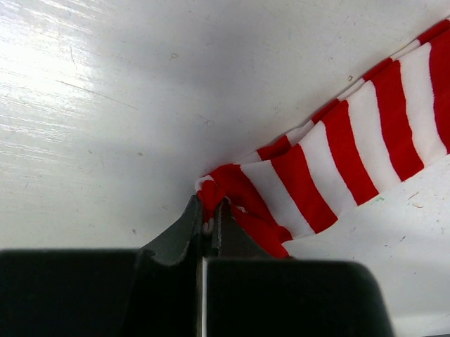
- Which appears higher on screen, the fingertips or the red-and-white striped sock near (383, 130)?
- the red-and-white striped sock near (383, 130)
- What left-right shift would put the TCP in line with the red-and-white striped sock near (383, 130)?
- right by 9.6 centimeters
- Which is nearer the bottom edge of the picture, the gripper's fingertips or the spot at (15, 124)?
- the gripper's fingertips
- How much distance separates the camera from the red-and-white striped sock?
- 15.6 centimeters
